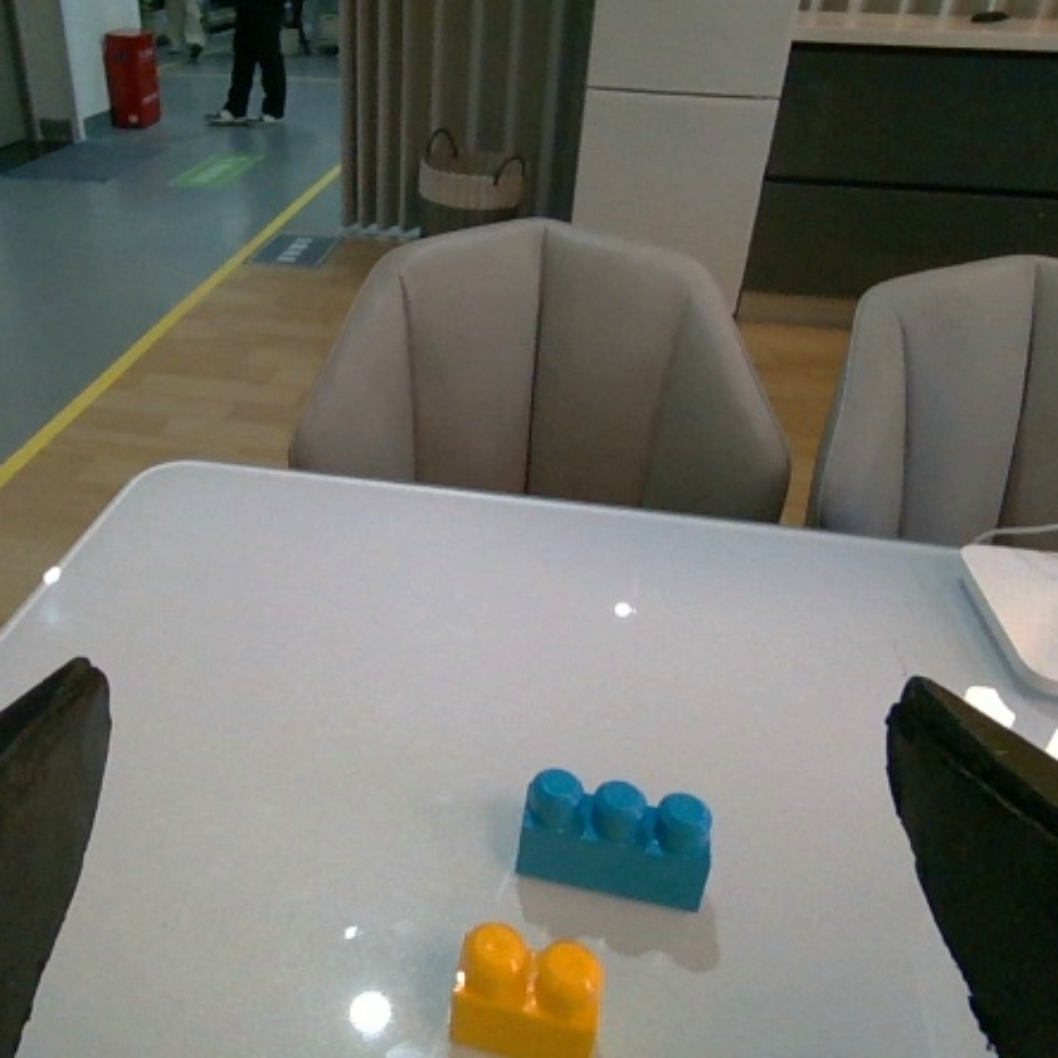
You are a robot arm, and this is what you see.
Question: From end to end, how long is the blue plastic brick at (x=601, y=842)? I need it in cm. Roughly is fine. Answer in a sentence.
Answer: The length of the blue plastic brick at (x=601, y=842) is about 9 cm.

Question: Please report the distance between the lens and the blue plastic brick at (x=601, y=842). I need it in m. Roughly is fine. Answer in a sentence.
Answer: The blue plastic brick at (x=601, y=842) appears at a camera distance of 0.47 m.

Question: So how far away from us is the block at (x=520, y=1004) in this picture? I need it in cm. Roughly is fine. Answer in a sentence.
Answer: Relative to the camera, the block at (x=520, y=1004) sits at a depth of 39 cm.

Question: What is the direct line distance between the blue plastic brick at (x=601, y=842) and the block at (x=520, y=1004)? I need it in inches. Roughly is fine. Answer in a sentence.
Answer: The estimated distance from the block at (x=520, y=1004) to the blue plastic brick at (x=601, y=842) is 4 in.

